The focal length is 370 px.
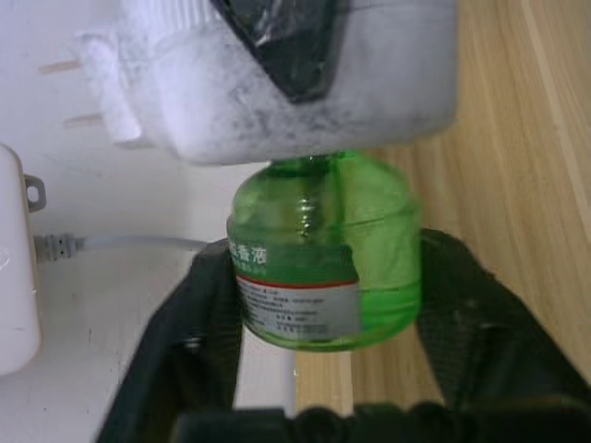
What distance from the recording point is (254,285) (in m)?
0.074

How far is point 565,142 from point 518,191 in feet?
0.117

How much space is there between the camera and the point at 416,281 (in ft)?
0.248

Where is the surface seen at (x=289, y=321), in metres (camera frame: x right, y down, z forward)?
(-0.001, 0.020, 0.073)

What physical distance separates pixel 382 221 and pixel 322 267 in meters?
0.015

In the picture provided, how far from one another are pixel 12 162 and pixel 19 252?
0.110 feet

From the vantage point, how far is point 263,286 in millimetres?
73

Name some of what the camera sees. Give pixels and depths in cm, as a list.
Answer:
- translucent green liquid bottle [322,248]: 6.9 cm

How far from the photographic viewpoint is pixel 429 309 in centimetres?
7.7

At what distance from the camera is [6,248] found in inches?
5.13

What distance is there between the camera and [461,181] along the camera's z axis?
23.2cm

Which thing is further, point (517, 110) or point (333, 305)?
point (517, 110)

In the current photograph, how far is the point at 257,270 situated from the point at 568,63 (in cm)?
24.0

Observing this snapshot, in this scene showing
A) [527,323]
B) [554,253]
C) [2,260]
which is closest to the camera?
[527,323]

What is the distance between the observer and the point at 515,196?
0.702 ft

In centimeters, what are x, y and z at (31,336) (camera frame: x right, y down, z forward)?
(-9.8, 4.3, 13.4)

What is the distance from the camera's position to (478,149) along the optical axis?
23.2 centimetres

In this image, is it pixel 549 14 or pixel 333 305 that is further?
pixel 549 14
